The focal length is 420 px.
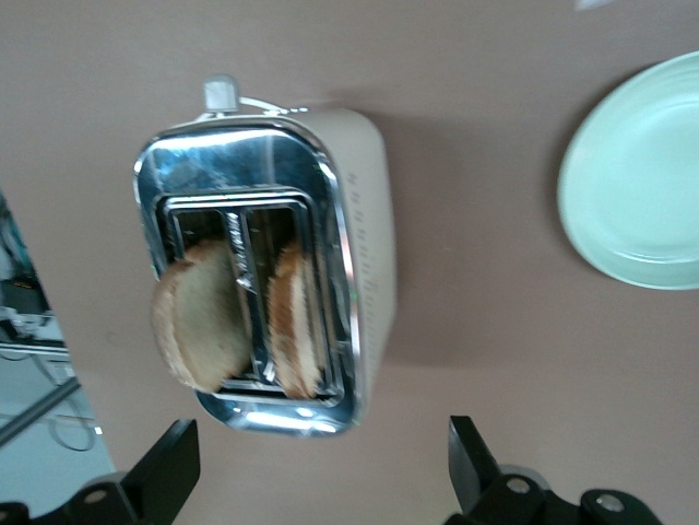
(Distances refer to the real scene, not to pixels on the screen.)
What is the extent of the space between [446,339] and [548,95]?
0.268 m

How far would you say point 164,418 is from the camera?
639 millimetres

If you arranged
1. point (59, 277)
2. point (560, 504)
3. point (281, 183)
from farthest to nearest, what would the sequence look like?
1. point (59, 277)
2. point (281, 183)
3. point (560, 504)

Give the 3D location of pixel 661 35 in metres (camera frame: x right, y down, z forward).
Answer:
(0.247, -0.185, 0.337)

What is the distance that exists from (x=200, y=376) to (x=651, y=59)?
1.416 feet

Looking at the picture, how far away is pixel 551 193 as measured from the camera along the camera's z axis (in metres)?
0.399

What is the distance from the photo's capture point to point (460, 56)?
37.3 cm

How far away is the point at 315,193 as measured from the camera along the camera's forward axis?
259mm

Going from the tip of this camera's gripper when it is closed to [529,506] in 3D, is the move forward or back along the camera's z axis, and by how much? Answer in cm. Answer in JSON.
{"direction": "back", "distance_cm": 6.8}

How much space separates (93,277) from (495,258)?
50.9cm

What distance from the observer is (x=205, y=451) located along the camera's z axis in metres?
0.648

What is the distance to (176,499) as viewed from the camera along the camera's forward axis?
5.17 inches

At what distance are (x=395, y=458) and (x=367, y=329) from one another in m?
0.335

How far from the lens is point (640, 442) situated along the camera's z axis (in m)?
0.478

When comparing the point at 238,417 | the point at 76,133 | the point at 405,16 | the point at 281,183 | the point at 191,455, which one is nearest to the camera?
the point at 191,455

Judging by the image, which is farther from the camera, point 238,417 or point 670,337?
point 670,337

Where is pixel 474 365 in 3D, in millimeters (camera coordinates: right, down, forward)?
(140, 114, 488)

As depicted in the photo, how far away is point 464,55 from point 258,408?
0.349m

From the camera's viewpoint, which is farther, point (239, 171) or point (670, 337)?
point (670, 337)

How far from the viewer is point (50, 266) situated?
0.570m

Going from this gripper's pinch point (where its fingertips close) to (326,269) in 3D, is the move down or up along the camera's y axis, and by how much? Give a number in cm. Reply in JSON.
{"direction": "up", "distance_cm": 6.1}

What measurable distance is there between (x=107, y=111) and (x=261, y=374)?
1.165 ft

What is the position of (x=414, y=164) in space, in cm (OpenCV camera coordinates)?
(6.1, -10.1, 41.8)

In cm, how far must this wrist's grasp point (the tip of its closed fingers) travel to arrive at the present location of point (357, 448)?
45.3

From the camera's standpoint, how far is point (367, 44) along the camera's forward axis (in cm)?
38.6

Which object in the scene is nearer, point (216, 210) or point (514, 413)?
point (216, 210)

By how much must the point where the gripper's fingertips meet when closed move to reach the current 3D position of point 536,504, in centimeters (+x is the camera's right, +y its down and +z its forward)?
(5.3, -0.7, -6.7)
